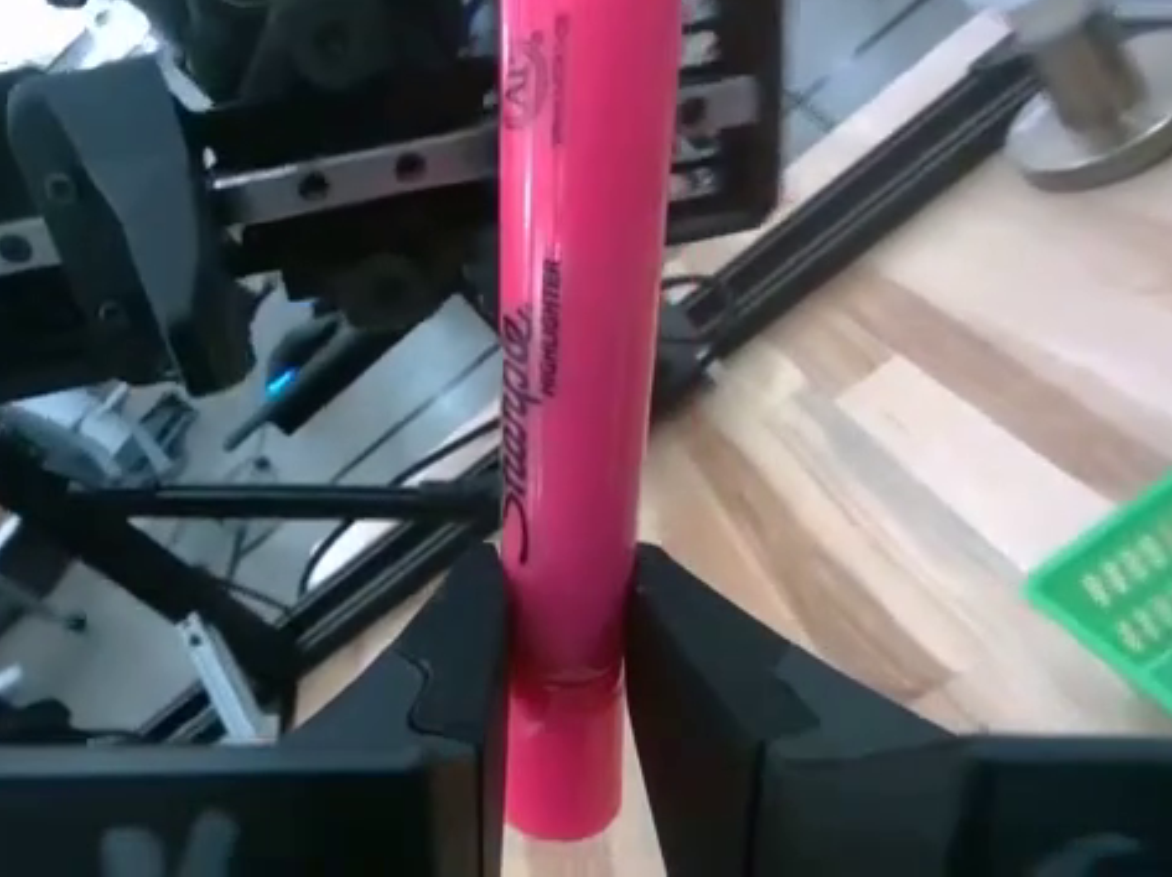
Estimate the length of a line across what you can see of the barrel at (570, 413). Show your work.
Physical size ≈ 1.5 cm
Edge pixels: (504, 413), (647, 413)
Size in pixels = 647 − 504 = 143 px
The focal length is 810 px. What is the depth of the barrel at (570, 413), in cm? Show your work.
Depth = focal length × physical size / size in pixels = 810 × 1.5 / 143 = 8.5 cm
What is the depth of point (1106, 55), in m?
0.423
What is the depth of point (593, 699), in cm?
9.5
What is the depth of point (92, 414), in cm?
324.9
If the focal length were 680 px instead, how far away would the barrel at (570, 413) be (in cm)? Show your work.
Depth = focal length × physical size / size in pixels = 680 × 1.5 / 143 = 7.1 cm
